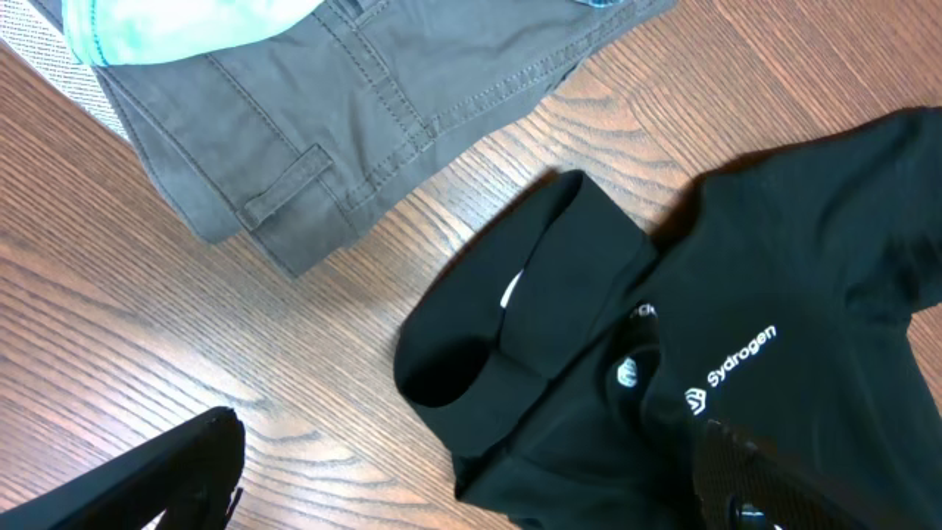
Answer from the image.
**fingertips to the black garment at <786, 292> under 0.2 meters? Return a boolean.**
False

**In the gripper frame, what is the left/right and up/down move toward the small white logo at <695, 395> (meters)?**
Right by 0.157 meters / down by 0.157 meters

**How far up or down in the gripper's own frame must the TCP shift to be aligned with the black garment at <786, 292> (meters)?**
Down by 0.096 meters

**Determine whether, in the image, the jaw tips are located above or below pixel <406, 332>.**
Below

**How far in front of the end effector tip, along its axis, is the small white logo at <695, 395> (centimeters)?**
19.2 centimeters

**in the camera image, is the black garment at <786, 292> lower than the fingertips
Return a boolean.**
False

